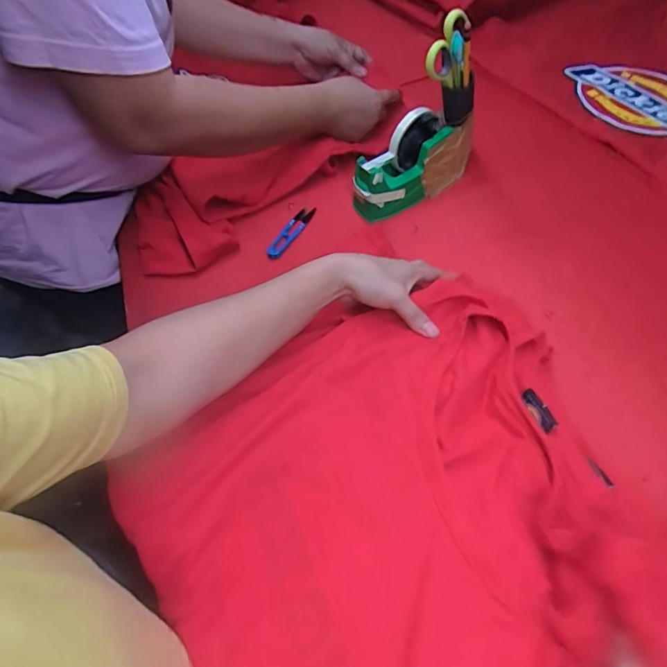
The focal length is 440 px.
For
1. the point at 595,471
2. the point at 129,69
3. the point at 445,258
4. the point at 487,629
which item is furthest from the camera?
the point at 445,258

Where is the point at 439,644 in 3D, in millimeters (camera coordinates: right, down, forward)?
(76, 223, 315)

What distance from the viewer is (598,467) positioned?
37.2 cm

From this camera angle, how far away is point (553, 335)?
493mm

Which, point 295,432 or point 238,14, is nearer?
point 295,432

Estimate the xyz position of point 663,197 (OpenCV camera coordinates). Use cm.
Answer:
(40.9, -16.9, 54.6)

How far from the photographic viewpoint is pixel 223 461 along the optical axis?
38.8 cm

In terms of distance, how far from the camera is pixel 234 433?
0.40m

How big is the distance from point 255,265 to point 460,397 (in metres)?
0.34

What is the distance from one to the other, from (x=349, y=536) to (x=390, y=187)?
41.7 cm

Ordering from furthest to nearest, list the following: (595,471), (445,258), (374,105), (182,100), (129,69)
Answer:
1. (374,105)
2. (445,258)
3. (182,100)
4. (129,69)
5. (595,471)

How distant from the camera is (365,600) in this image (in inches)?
13.45

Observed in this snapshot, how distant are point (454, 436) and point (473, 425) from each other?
1.9 cm

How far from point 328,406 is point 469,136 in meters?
0.42

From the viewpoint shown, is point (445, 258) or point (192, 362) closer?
point (192, 362)

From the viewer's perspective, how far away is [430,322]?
0.44m

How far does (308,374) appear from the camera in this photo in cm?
42.1

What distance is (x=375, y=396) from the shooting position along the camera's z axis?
1.318 ft

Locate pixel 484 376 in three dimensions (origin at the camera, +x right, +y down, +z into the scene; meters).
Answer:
(0.135, 0.038, 0.392)

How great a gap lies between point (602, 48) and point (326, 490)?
0.86m

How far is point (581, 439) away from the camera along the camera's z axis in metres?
0.39

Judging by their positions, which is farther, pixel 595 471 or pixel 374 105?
pixel 374 105

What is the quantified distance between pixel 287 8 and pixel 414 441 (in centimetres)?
91.7
